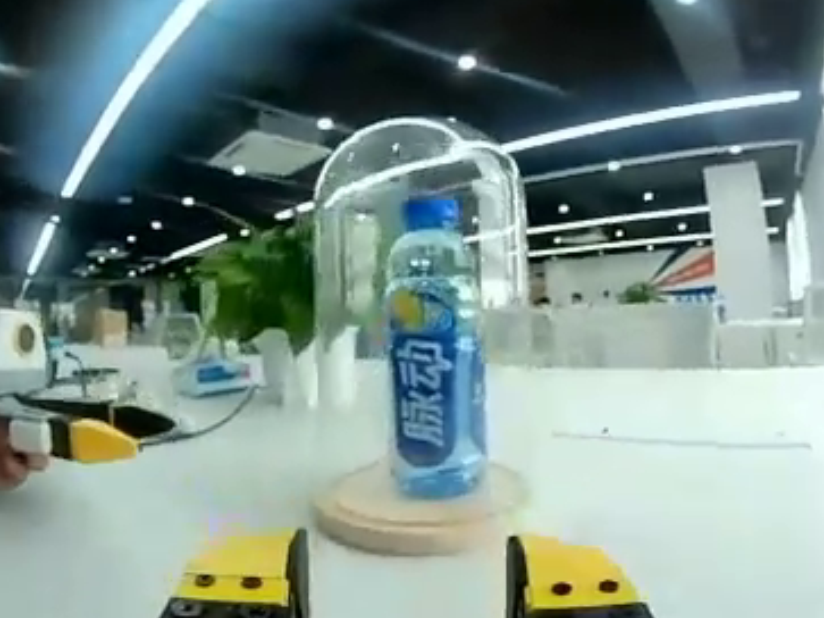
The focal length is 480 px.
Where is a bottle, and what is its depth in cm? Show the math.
Location: (432, 312)
Edges: (388, 349), (479, 345)
Size in the image = sqrt((479 - 388)**2 + (349 - 345)**2) = 91 px
Real size ~ 6.0 cm
Depth = focal length * real size / size in the image = 480 * 6.0 / 91 = 31.6 cm
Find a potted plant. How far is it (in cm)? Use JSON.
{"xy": [262, 273], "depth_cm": 67.8}
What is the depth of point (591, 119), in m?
3.854
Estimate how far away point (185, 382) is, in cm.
87.3
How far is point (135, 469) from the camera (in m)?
0.398
